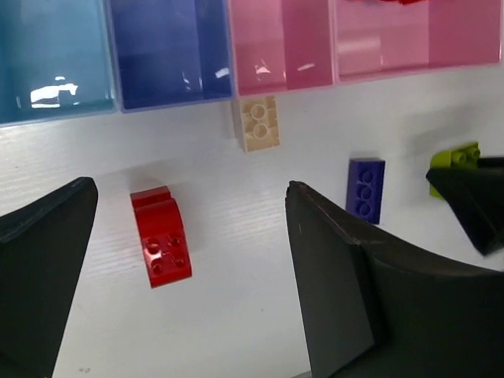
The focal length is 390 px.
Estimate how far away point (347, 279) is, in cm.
8.4
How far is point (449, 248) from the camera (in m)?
0.42
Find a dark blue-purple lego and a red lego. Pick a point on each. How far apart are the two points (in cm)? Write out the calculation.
Dark blue-purple lego: at (365, 189), depth: about 36.8 cm
Red lego: at (160, 236), depth: about 27.1 cm
Difference across the image: about 18.5 cm
Depth difference = 36.8 - 27.1 = 9.7 cm
Total distance = sqrt(difference across the image^2 + depth difference^2) = sqrt(18.5^2 + 9.7^2) = 20.9 cm
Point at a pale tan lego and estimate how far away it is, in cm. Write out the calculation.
Pixel: (259, 122)
Edge pixels: (241, 126), (277, 121)
Apparent span = sqrt((277 - 241)^2 + (126 - 121)^2) = 36 px
Real span: about 3.1 cm
Distance = focal length * real span / apparent span = 390 * 3.1 / 36 = 33.6 cm
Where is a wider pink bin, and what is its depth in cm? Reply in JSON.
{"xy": [469, 3], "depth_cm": 31.9}
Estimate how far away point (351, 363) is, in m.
0.08
